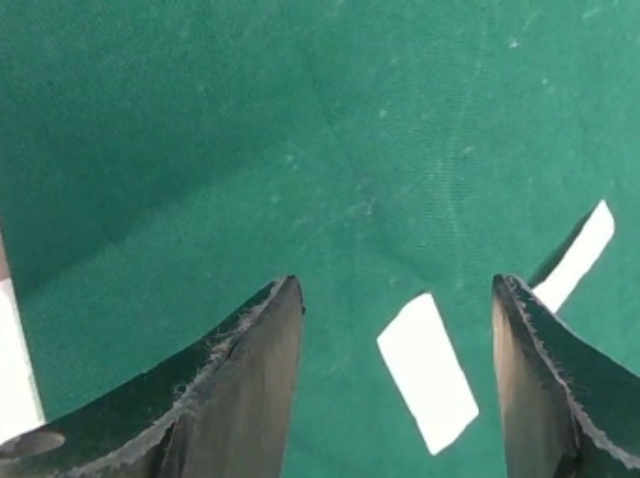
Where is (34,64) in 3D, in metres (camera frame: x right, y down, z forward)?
(-0.055, -0.034, 0.150)

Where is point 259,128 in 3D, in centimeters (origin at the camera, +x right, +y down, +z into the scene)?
(-1.4, -2.7, 18.3)

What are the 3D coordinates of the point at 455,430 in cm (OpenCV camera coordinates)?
(5.1, 7.2, 27.9)

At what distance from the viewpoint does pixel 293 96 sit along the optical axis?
0.185 metres

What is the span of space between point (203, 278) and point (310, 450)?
77 millimetres

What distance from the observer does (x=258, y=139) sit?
18.4cm

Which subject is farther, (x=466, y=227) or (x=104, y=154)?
(x=466, y=227)

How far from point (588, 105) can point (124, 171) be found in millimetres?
169

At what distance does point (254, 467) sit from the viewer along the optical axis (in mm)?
109

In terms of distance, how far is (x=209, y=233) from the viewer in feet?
0.614

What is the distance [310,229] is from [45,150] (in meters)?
0.072

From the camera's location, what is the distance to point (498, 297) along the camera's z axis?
0.453ft

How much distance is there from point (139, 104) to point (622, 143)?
19.5cm

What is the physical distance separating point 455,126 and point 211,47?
0.278 feet

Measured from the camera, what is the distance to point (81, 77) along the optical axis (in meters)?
0.156

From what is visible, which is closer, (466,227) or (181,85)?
(181,85)

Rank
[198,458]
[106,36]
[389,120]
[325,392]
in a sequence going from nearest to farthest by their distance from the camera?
[198,458] → [106,36] → [389,120] → [325,392]

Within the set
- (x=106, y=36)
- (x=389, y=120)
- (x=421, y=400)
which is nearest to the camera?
(x=106, y=36)

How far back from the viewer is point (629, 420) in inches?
2.94

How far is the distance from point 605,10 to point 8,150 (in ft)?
0.639

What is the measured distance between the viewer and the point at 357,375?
0.237 metres

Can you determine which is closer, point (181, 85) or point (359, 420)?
point (181, 85)

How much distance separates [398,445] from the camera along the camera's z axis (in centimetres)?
26.1
